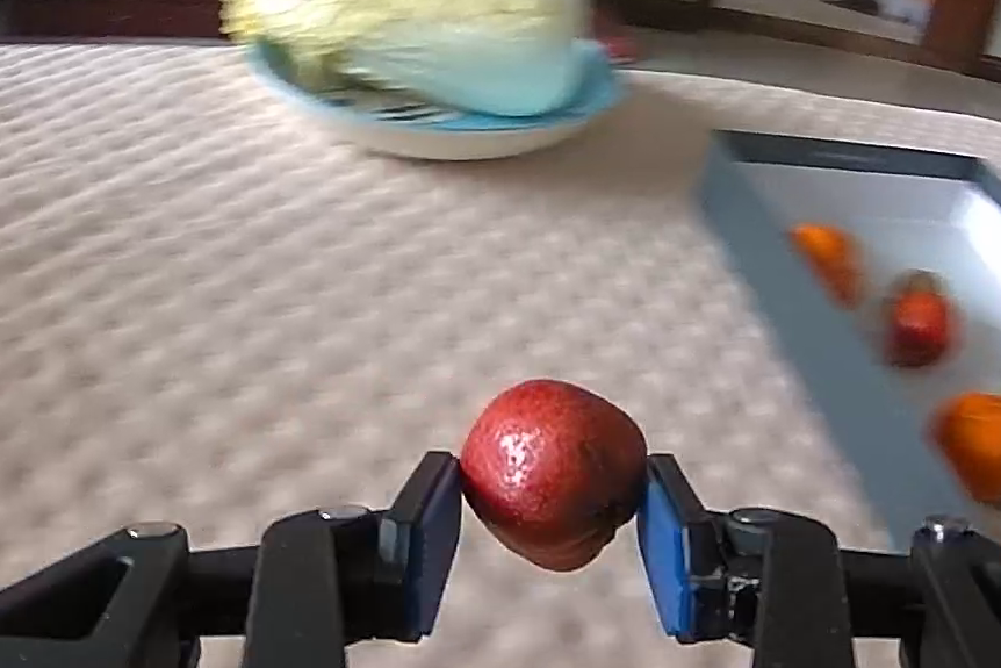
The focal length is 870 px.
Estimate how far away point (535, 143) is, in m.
0.433
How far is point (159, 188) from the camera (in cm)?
37.8
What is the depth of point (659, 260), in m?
0.399
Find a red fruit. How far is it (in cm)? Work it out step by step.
Pixel: (555, 458)
Edge pixels: (500, 540), (605, 399)
Apparent size = sqrt((605 - 500)**2 + (540 - 399)**2) = 176 px
Real size ~ 2.9 cm
Depth = focal length * real size / apparent size = 870 * 2.9 / 176 = 14.3 cm
